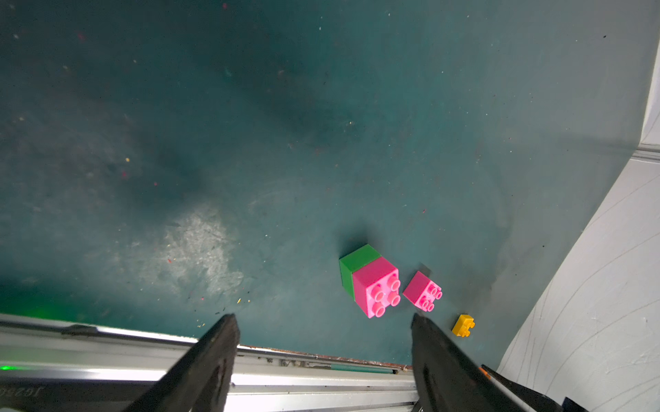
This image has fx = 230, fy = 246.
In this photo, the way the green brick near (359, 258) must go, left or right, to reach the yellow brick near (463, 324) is right.
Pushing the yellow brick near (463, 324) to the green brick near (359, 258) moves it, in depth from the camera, closer
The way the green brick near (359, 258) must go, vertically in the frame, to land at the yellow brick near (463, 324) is down.
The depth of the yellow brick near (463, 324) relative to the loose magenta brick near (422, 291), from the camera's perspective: farther.
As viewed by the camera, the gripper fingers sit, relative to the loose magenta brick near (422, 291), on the left.
